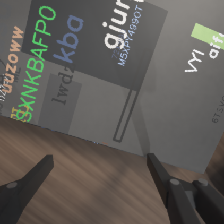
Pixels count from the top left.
Q1. How far away does the book at pixel <115, 56> sit from the point where this was shot?
[A] 57.5 centimetres
[B] 11.4 centimetres
[C] 33.5 centimetres
[D] 19.5 centimetres
A1. [B]

Q2. Now find how far the book at pixel <115, 56> is from point <214, 183>.
[A] 32.4 centimetres
[B] 9.2 centimetres
[C] 17.3 centimetres
A2. [C]

Q3. Which one's nearer, point <93, 37> or point <214, 183>?
[A] point <93, 37>
[B] point <214, 183>
A3. [A]

Q4. Please tell me the depth of point <220, 70> as seen from the camera.
[A] 11.8 centimetres
[B] 7.4 centimetres
[C] 19.0 centimetres
A4. [A]

Q5. Would you say point <165, 13> lies more than 20 centimetres from where the camera is?
[A] Yes
[B] No
A5. [B]

Q6. i need the depth for point <47, 100>
[A] 11.7 centimetres
[B] 21.3 centimetres
A6. [A]

Q7. Estimate how far point <220, 70> lies from point <47, 100> in the physical scene.
[A] 13.1 centimetres
[B] 8.8 centimetres
A7. [A]

Q8. From the viewpoint of this shot, is point <174, 18> under 20 centimetres away?
[A] No
[B] Yes
A8. [B]

